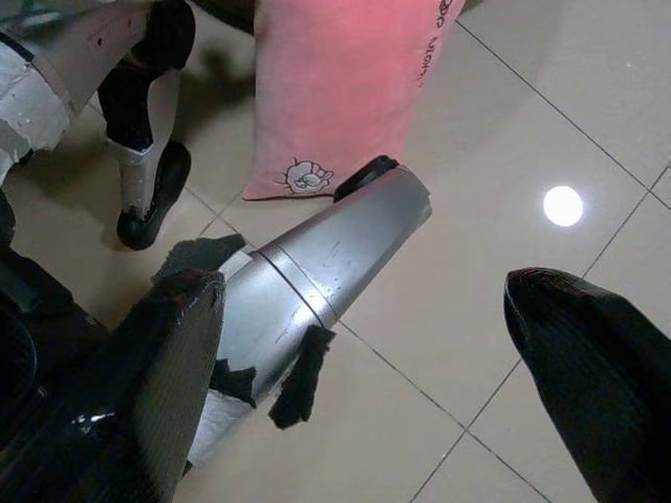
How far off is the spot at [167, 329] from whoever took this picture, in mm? 71 millimetres.
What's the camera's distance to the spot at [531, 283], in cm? 9 centimetres.
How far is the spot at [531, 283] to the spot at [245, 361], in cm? 16 centimetres.
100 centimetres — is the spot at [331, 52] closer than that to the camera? Yep.
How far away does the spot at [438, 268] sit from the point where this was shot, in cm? 73 centimetres.
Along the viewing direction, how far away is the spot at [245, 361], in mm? 216 millimetres.
